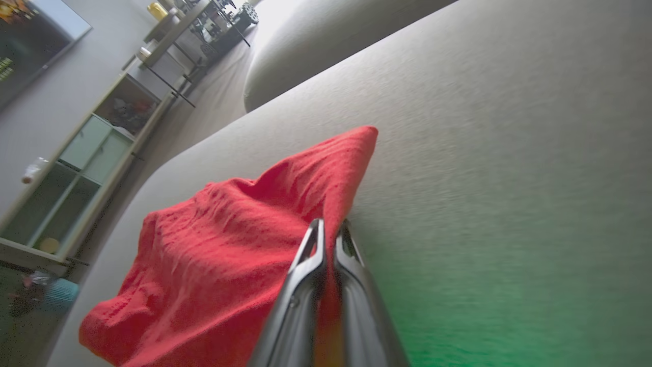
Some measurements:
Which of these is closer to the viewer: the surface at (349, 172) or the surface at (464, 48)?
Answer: the surface at (349, 172)
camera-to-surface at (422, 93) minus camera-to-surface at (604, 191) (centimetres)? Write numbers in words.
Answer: nine centimetres
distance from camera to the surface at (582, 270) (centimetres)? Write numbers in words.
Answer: nine centimetres
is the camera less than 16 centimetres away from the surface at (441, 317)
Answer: yes
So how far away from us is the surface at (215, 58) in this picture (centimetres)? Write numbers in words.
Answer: two hundred fifty-eight centimetres
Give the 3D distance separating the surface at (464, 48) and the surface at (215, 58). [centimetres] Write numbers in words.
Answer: two hundred ninety-four centimetres
